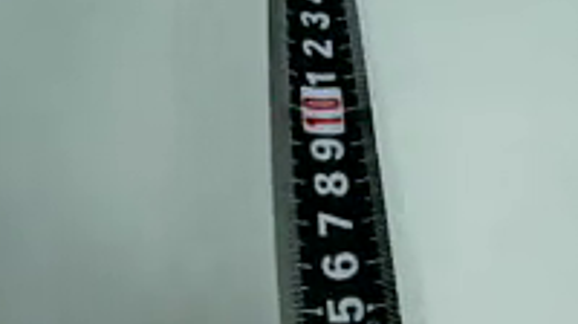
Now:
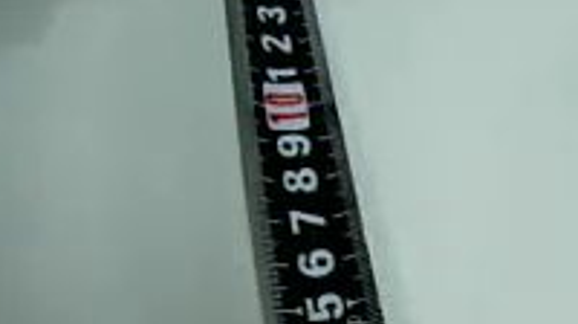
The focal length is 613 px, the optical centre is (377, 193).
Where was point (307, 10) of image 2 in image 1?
out of view
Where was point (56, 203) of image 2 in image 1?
[91, 57]
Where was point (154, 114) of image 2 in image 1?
out of view
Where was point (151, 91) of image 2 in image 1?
out of view
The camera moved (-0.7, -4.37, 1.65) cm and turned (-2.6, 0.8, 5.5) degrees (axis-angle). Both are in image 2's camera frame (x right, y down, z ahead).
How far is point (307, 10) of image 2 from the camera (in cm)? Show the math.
In image 1: out of view, so can't triangulate
Estimated depth ≈ 15.1 cm
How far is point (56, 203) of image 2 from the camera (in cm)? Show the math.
In image 1: (91, 57)
Lens distortion: too large to triangulate
Estimated depth ≈ 15.2 cm
